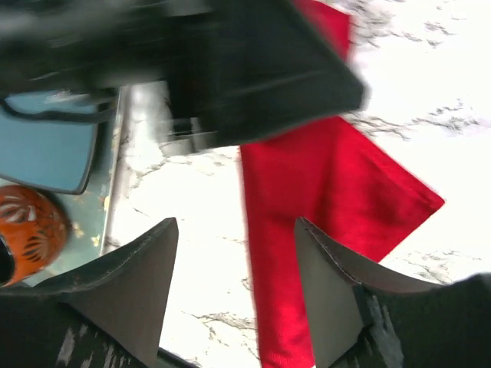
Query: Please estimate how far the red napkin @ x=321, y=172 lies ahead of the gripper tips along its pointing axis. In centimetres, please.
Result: Around 5.2 centimetres to go.
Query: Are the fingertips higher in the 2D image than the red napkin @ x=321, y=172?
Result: No.
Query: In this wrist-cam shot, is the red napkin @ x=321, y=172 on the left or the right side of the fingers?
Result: From what I can see, right.
